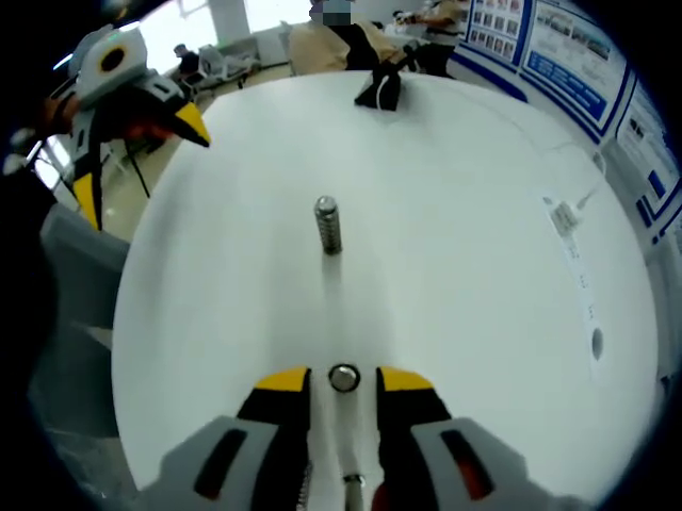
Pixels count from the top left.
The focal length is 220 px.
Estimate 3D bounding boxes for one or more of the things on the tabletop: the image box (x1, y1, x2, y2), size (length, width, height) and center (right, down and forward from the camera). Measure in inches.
metal bolt: [314, 196, 342, 256]; [0.6, 0.4, 2.3]; [-0.3, -0.7, 6.3] in

